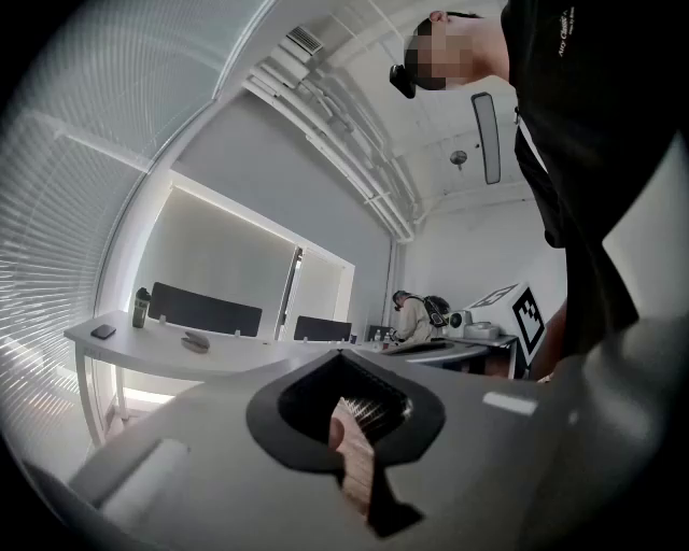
pixel (267,280) observed depth (metres) ... 1.4
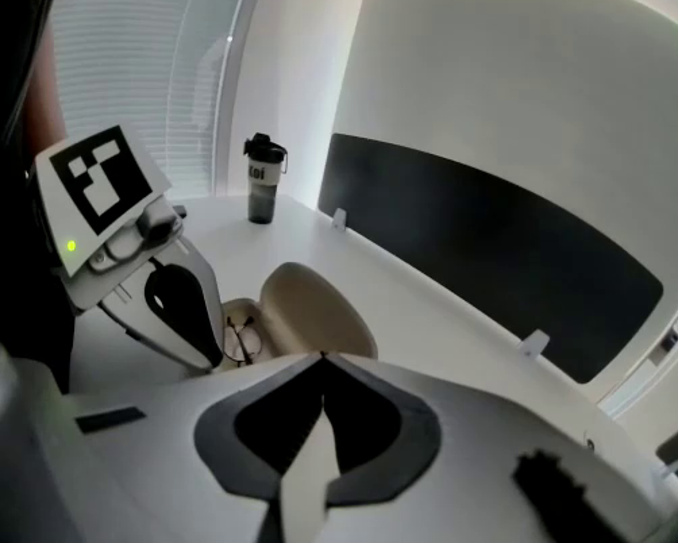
pixel (488,281) observed depth (metres) ... 0.3
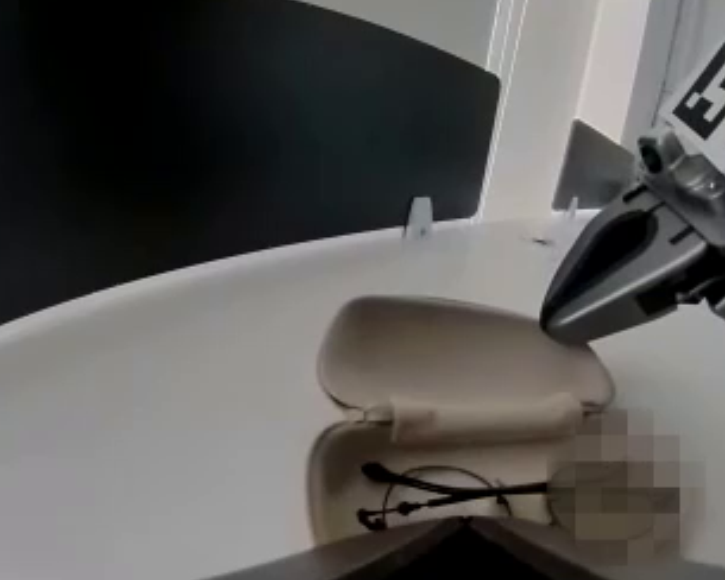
pixel (669,70) observed depth (metres) ... 1.6
